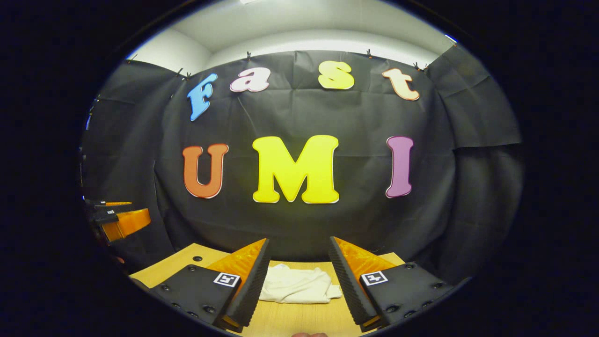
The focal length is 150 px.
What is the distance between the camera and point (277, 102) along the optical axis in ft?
2.046

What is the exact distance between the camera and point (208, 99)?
602 mm

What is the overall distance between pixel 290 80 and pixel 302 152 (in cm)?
45.4

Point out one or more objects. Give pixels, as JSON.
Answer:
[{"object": "table", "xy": [299, 318]}]

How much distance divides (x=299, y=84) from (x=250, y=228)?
0.807m

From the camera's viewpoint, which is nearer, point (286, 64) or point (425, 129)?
point (425, 129)

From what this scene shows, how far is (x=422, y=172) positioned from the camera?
0.553 m

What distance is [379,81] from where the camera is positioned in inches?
23.74

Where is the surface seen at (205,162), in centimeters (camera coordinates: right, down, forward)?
(-45.5, -5.2, 61.9)

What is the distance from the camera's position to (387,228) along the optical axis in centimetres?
56.6

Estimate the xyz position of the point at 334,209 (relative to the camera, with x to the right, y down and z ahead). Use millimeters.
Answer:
(137, 168, 571)

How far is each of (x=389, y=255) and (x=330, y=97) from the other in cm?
92.9

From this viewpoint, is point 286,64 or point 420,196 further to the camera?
point 286,64

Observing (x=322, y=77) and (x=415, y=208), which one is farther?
(x=322, y=77)

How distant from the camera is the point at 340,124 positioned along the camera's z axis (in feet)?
1.957

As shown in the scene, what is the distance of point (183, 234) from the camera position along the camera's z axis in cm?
63.0

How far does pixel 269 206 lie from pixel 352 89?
0.743 meters

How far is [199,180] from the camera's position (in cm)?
62.1
